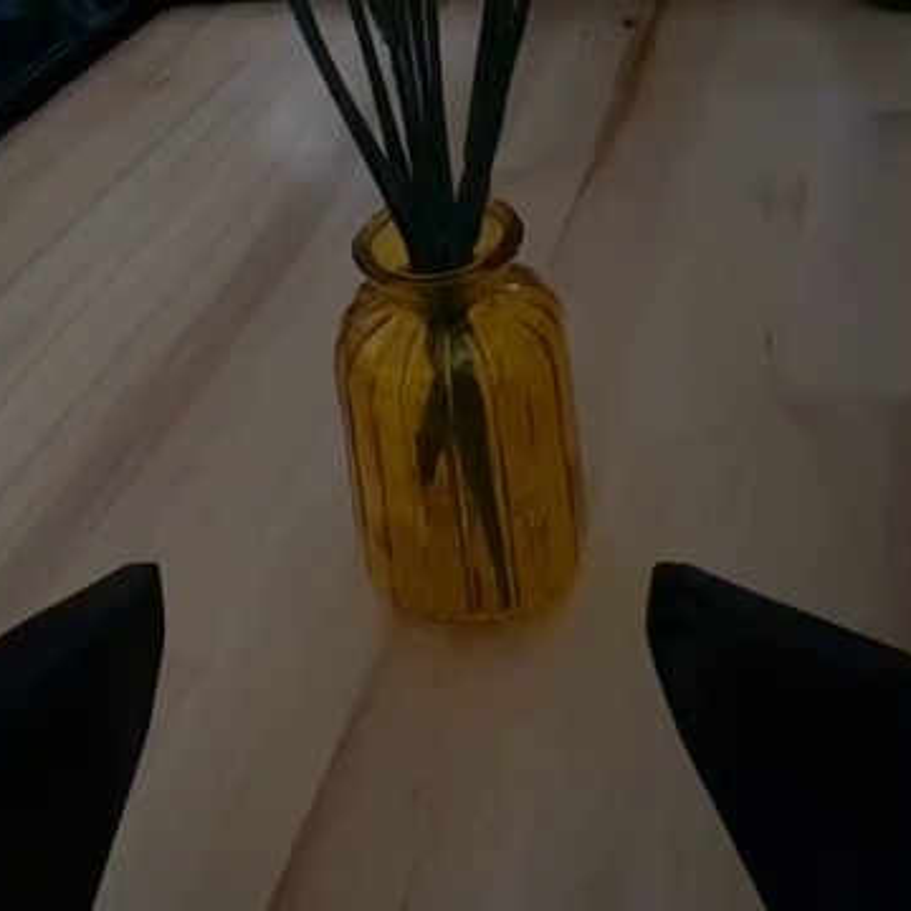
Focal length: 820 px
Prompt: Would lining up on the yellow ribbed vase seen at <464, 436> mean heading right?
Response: yep

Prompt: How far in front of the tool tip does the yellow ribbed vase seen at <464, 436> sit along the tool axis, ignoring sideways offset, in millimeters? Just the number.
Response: 90

